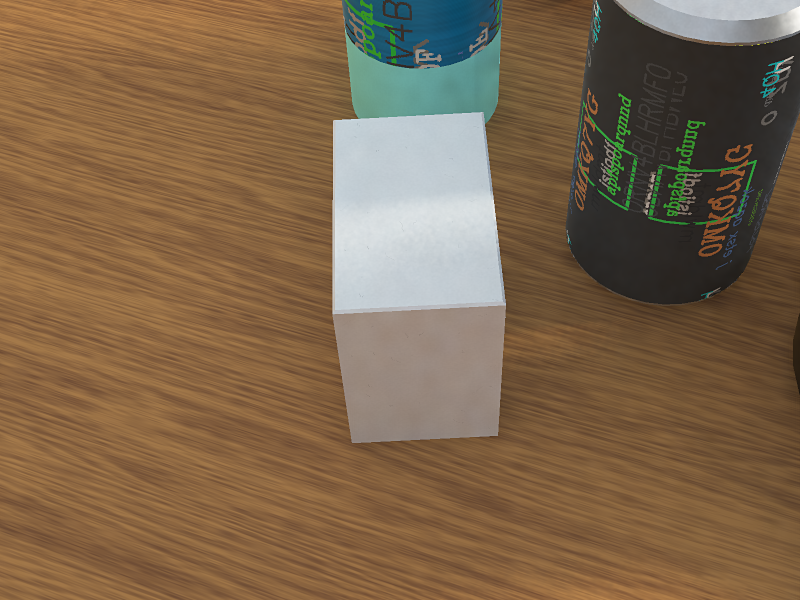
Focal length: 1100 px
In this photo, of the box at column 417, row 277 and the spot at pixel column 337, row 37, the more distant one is the spot at pixel column 337, row 37.
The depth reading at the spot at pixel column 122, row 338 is 15.0 in.
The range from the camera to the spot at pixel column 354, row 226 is 12.3 in.
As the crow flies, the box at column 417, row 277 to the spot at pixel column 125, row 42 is 9.4 in.
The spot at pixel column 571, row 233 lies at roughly 15.2 in from the camera.
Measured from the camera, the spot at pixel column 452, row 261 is 12.0 in away.
